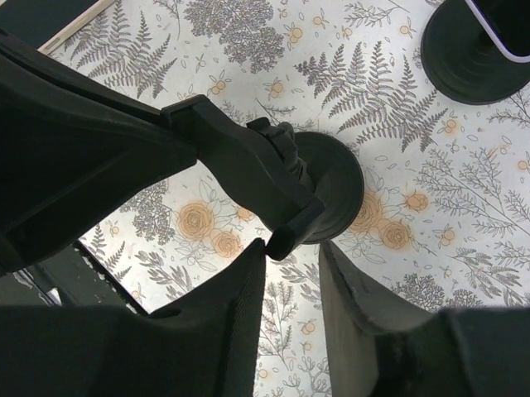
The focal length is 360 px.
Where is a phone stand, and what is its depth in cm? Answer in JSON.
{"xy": [471, 72], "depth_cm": 33.6}
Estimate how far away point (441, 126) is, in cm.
35.2
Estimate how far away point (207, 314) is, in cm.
7.0
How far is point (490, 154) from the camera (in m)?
0.347
